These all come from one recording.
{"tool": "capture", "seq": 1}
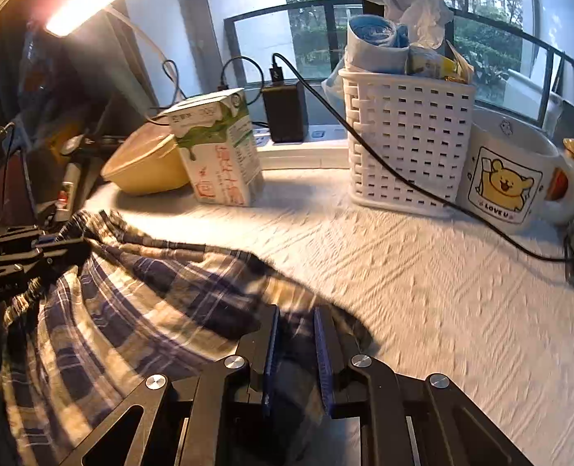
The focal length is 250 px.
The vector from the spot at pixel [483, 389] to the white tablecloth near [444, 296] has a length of 66 mm.
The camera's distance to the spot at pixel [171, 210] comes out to 262 mm.
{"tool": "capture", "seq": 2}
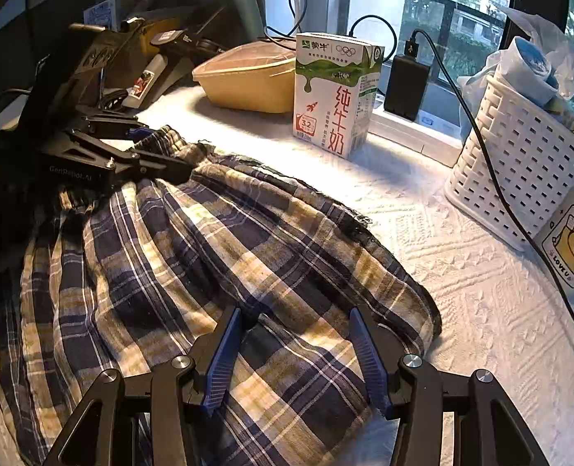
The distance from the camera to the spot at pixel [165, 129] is 183 mm.
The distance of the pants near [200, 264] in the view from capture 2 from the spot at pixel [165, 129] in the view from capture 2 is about 136 mm.
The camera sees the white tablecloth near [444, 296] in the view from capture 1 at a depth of 137 mm.
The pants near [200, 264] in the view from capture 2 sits 118 mm from the camera.
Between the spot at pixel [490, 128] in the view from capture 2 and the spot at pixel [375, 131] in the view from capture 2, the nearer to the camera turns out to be the spot at pixel [490, 128] in the view from capture 2.
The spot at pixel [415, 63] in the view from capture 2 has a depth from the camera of 186 mm.
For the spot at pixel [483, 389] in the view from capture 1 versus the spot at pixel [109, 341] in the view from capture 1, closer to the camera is the spot at pixel [483, 389] in the view from capture 1.
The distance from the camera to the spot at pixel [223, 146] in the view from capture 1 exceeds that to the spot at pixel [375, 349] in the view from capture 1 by 78 mm.
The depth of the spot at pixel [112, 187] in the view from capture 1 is 346 mm.
